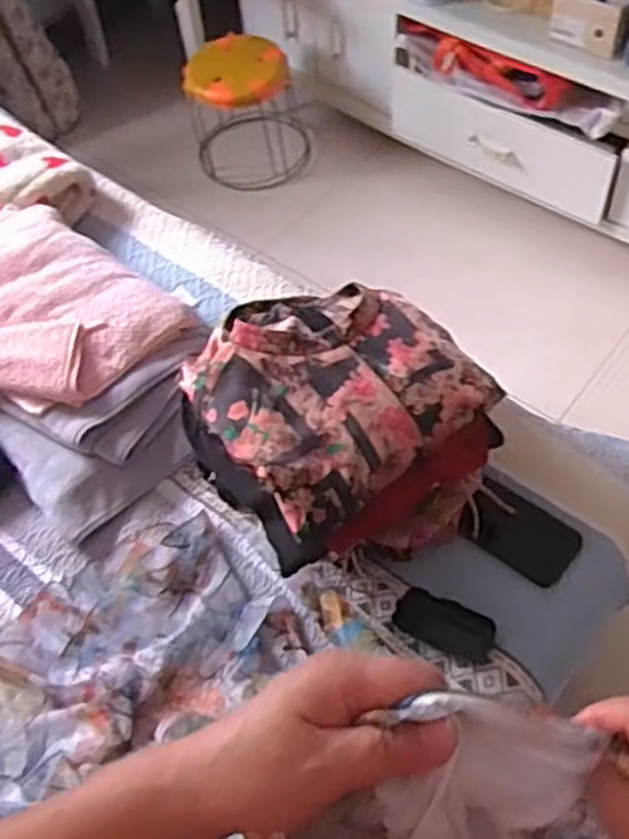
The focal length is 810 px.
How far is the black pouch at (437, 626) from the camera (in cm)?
89.4
